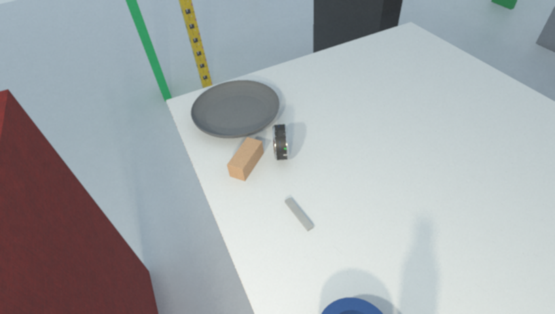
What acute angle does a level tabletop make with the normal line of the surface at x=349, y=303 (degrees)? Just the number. 90
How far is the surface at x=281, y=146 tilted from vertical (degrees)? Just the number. 31
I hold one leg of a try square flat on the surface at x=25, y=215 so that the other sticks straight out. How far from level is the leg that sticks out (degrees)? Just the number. 0
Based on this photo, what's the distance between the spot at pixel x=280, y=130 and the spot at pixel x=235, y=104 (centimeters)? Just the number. 26
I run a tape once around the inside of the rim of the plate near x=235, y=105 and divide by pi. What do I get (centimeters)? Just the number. 24
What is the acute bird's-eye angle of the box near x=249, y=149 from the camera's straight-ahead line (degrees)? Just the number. 29
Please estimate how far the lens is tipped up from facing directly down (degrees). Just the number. 44
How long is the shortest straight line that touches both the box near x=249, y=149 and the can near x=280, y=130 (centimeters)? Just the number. 3
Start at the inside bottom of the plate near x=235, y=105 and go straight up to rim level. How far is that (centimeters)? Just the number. 3
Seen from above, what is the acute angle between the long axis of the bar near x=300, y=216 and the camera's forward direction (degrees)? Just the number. 27
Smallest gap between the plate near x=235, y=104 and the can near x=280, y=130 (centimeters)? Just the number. 4
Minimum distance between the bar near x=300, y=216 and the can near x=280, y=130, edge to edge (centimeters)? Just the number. 10
